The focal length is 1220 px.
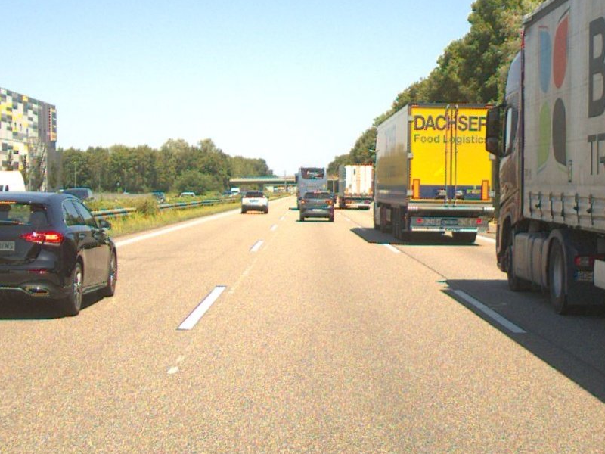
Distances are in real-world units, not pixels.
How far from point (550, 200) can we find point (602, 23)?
3336 mm

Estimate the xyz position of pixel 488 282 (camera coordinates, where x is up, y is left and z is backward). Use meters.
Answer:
(-0.91, -3.20, -20.87)

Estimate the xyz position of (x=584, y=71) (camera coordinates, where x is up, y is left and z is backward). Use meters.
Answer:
(1.74, -3.32, -14.22)

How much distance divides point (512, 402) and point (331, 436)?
1850 millimetres

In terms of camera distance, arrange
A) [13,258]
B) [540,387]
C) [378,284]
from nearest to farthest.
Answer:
[540,387], [13,258], [378,284]

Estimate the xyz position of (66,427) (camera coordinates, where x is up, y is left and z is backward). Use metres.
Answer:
(-1.23, 1.53, -8.00)

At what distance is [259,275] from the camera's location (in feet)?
72.9

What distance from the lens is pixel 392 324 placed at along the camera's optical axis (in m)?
14.2

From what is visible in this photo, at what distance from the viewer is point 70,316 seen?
15.0m

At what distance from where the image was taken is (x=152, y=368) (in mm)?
10521

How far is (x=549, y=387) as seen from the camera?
9670 mm

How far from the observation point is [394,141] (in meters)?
41.6

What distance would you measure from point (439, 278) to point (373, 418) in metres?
13.6

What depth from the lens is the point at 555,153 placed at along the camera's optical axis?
15.8m

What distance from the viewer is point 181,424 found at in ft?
26.5

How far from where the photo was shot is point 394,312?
15.5 metres

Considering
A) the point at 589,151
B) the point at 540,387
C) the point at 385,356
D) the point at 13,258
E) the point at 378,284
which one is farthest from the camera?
the point at 378,284

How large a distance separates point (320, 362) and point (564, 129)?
583cm

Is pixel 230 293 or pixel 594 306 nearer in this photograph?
pixel 594 306

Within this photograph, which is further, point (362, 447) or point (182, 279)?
point (182, 279)

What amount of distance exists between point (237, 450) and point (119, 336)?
5782 mm

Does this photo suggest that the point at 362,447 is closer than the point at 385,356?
Yes

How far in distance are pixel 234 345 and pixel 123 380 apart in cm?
243
